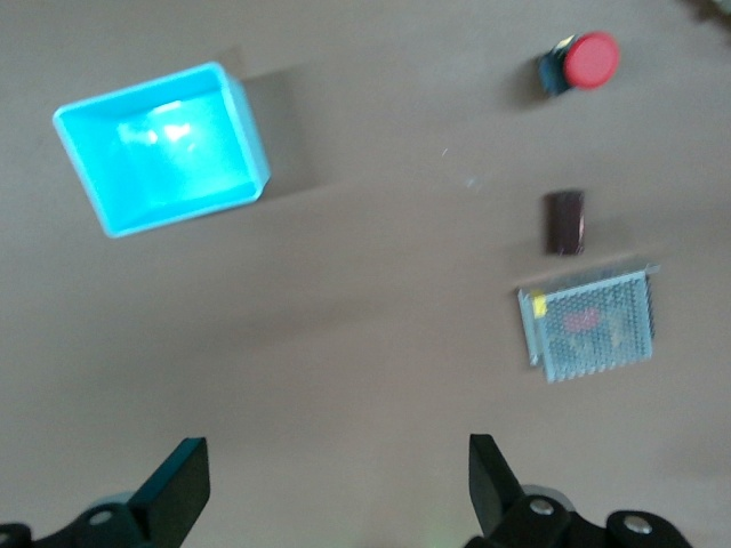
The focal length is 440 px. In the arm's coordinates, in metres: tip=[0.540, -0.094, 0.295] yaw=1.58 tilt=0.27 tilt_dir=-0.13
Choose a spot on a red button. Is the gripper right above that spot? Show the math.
Red button: pixel (591, 59)
Where the gripper would land: (368, 234)
Offset right in the picture ≈ 0.172 m
Offset up in the picture ≈ 0.152 m
Picture right, in the arm's axes = (cos(yaw), sin(yaw)) = (cos(1.58), sin(1.58)) = (-0.009, 1.000)
Picture up, in the arm's axes = (-sin(yaw), cos(yaw)) = (-1.000, -0.009)
Move = offset right * picture right + offset up * picture up = 0.172 * (-0.009, 1.000) + 0.152 * (-1.000, -0.009) = (-0.154, 0.171) m
Target = tip + move = (0.540, -0.094) + (-0.154, 0.171) = (0.386, 0.077) m
Distance to move = sqrt((-0.154)^2 + 0.171^2) = 0.230 m
Lined up (within 0.02 m)? 0.230 >= 0.02, so no
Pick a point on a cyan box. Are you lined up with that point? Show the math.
Cyan box: pixel (160, 150)
Where the gripper would land: (368, 234)
Offset right in the picture ≈ -0.202 m
Offset up in the picture ≈ 0.090 m
Picture right, in the arm's axes = (cos(yaw), sin(yaw)) = (cos(1.58), sin(1.58)) = (-0.009, 1.000)
Picture up, in the arm's axes = (-sin(yaw), cos(yaw)) = (-1.000, -0.009)
Move = offset right * picture right + offset up * picture up = -0.202 * (-0.009, 1.000) + 0.090 * (-1.000, -0.009) = (-0.088, -0.203) m
Target = tip + move = (0.540, -0.094) + (-0.088, -0.203) = (0.452, -0.297) m
Distance to move = sqrt((-0.088)^2 + (-0.203)^2) = 0.221 m
Lined up (within 0.02 m)? 0.221 >= 0.02, so no
